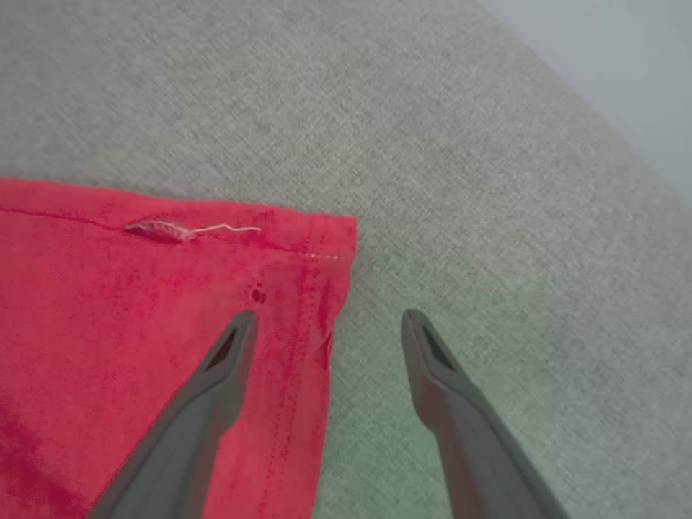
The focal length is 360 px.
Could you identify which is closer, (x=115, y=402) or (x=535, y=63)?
(x=115, y=402)

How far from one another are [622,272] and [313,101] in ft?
0.46

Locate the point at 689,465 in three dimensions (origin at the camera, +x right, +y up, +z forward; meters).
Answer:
(0.129, -0.077, 0.131)

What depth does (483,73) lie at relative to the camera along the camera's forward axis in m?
0.16

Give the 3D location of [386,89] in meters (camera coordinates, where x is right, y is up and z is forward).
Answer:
(0.017, 0.070, 0.155)

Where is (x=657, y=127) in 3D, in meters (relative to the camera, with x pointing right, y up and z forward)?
(0.138, 0.058, 0.169)

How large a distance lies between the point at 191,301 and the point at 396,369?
0.08 metres

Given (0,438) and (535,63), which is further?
(535,63)

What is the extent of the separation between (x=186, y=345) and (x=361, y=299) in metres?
0.06

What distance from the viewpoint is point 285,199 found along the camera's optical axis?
13.6 centimetres

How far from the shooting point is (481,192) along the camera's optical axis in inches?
5.82

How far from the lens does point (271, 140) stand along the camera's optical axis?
0.467ft

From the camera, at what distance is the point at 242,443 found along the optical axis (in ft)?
0.38

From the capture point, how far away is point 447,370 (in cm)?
8.4

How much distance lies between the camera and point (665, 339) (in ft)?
0.47

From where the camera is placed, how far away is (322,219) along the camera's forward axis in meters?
0.13

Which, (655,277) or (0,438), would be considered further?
(655,277)

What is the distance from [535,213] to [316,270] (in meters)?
0.09

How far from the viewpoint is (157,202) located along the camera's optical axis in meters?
0.13

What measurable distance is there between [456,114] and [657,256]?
10.0cm

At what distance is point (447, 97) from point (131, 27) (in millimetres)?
136
